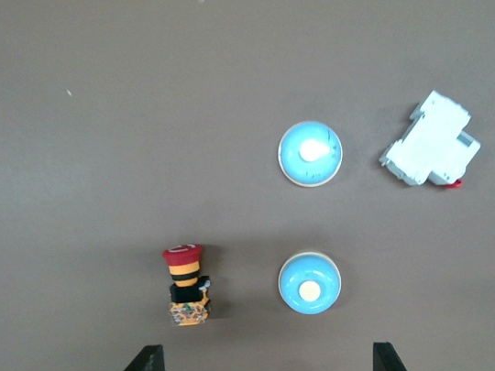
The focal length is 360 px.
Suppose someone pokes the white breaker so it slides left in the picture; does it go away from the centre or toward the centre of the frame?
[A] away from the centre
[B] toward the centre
[B]
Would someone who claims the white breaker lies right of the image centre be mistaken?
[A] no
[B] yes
[A]
